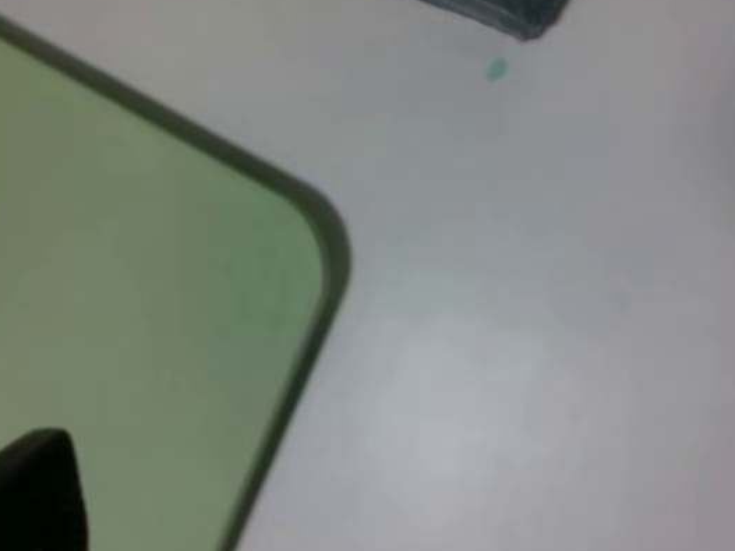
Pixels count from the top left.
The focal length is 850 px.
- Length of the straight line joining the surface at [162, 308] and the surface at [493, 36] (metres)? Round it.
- 0.20 m
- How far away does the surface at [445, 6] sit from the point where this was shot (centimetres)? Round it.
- 33 cm
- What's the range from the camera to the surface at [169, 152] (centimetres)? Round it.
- 39 cm
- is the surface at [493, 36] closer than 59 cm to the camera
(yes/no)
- yes
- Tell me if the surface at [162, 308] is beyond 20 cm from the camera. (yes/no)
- yes
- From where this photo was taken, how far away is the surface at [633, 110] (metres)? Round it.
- 0.30 m
